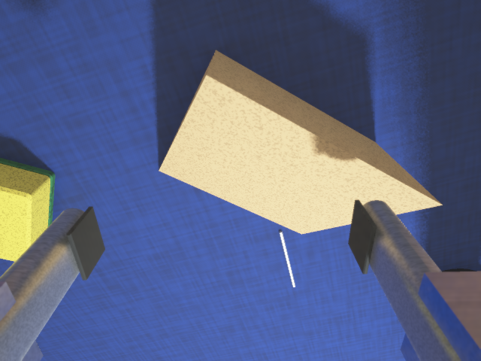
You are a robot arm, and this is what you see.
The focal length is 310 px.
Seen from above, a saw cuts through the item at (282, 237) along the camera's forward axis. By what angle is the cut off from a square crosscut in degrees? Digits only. 75
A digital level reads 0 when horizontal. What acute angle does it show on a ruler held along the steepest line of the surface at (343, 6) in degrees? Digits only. 0
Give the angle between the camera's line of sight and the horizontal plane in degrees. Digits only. 61
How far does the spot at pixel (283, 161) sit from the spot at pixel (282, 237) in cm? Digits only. 12.0
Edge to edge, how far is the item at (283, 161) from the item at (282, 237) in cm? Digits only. 0.5
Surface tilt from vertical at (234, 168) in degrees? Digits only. 49
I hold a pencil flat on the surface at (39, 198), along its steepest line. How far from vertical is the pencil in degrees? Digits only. 0
